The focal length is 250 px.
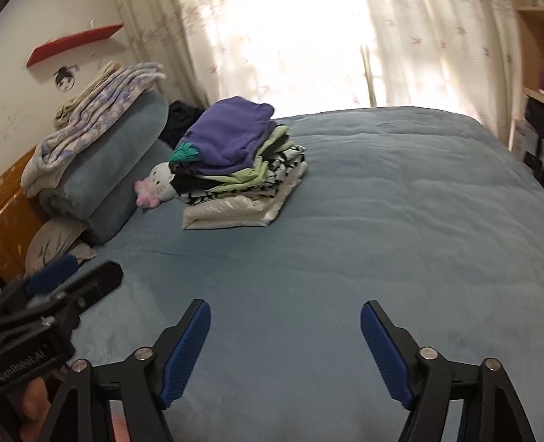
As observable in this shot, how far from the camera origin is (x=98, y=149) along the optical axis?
0.305 meters

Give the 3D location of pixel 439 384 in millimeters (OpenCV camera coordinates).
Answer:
(50, 48, 48)

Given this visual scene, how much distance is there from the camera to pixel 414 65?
85.6 cm

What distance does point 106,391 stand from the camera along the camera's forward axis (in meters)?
0.053

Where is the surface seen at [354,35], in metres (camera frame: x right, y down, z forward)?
(0.392, -0.927, 0.899)

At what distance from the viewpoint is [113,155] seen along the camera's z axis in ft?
1.067

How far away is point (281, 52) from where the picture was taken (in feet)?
3.581

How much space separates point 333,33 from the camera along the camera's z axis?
0.933 meters

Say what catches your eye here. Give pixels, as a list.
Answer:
- purple garment (231, 133)

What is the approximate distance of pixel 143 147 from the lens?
0.374m

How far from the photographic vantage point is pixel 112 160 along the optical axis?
1.065 ft
